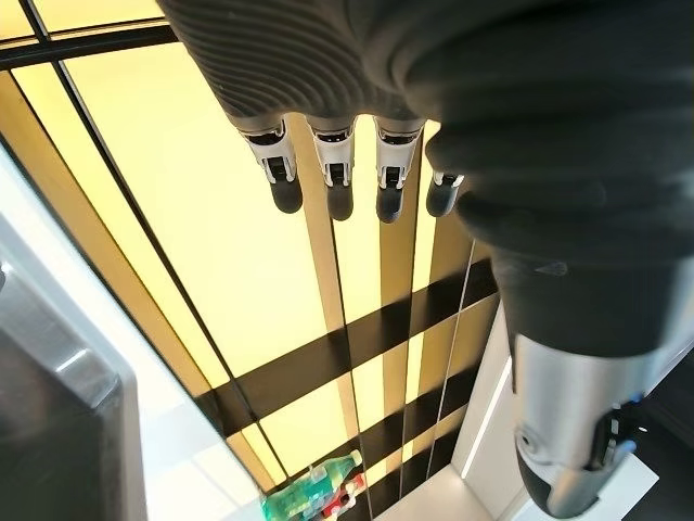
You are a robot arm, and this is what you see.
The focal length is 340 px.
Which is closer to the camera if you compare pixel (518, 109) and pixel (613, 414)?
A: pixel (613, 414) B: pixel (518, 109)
B
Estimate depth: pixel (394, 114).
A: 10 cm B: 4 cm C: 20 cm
A
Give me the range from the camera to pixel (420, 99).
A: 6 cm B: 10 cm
A
